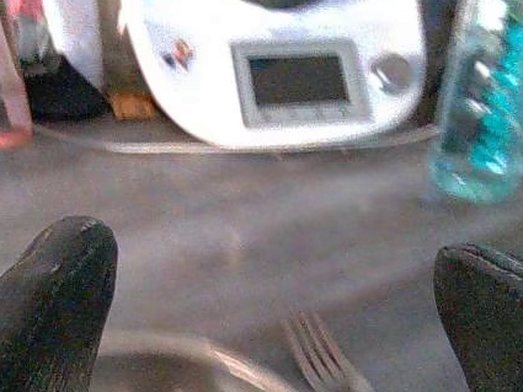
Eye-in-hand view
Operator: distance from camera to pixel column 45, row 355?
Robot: 0.065 meters.
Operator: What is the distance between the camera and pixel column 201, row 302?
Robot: 0.259 meters.
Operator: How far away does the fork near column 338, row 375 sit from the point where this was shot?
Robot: 0.216 meters.
